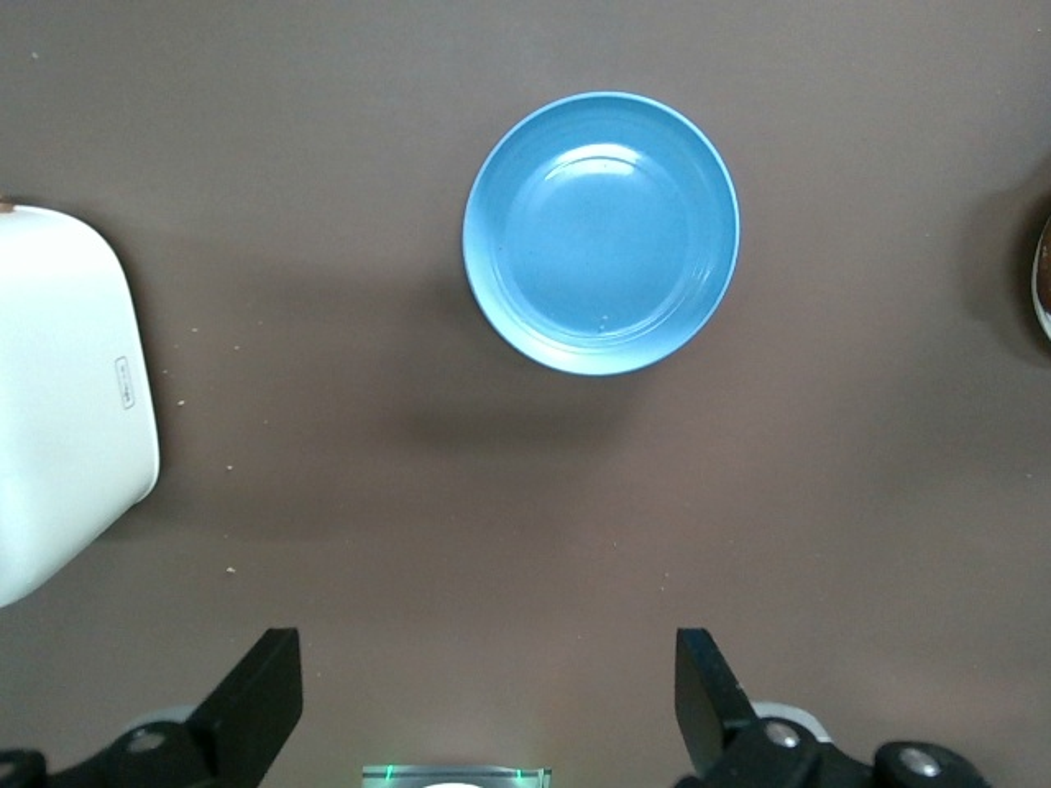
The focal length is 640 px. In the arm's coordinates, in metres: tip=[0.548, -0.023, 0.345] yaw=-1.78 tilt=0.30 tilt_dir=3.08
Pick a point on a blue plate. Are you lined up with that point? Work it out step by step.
Blue plate: at (603, 222)
Going straight down, the gripper lands at: (495, 319)
Error right in the image ≈ 0.082 m
Error up in the image ≈ 0.065 m
Image right, in the arm's axes = (cos(yaw), sin(yaw)) = (cos(-1.78), sin(-1.78)) = (-0.208, -0.978)
Image up, in the arm's axes = (-sin(yaw), cos(yaw)) = (0.978, -0.208)
Move = error right * image right + error up * image up = 0.082 * (-0.208, -0.978) + 0.065 * (0.978, -0.208) = (0.047, -0.094) m
Target = tip + move = (0.548, -0.023) + (0.047, -0.094) = (0.595, -0.117) m
Distance to move = sqrt(0.047^2 + (-0.094)^2) = 0.105 m
Lined up (within 0.02 m)? 0.105 >= 0.02, so no
